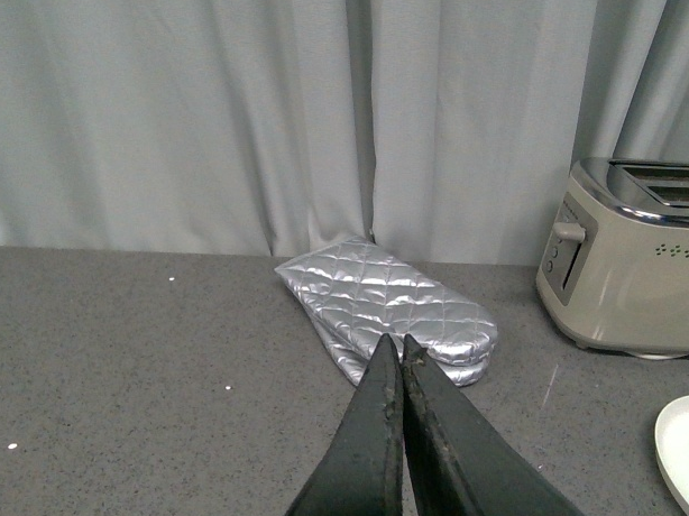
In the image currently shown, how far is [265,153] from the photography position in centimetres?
61.0

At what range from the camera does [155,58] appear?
541 millimetres

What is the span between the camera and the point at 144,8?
1.680ft

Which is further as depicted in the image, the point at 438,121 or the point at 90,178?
the point at 90,178

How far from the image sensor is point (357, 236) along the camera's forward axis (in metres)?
0.657

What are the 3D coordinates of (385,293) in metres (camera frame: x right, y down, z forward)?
(0.051, 0.044, 0.559)

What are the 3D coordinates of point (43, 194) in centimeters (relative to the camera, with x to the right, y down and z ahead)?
(-43.2, -9.1, 64.1)

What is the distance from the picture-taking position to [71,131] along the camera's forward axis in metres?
0.599

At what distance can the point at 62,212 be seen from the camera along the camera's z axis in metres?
0.657

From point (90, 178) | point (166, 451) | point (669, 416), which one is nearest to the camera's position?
point (166, 451)

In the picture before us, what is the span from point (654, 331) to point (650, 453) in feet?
0.459

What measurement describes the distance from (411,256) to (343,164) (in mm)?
178

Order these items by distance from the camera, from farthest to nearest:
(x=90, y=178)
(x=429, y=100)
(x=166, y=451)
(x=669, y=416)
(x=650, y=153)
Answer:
1. (x=90, y=178)
2. (x=650, y=153)
3. (x=429, y=100)
4. (x=669, y=416)
5. (x=166, y=451)

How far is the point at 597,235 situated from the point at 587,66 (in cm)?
22.3

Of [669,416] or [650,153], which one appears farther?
[650,153]

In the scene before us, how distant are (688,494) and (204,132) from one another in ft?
2.049

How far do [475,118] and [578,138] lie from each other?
5.57 inches

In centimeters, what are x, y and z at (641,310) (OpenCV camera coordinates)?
(31.5, 5.5, 46.8)

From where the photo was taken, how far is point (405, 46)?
0.504 meters

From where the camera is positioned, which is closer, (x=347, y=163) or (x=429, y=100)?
(x=429, y=100)

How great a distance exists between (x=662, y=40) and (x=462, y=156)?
0.843 ft

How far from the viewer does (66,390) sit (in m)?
0.451

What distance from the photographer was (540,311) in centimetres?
58.6
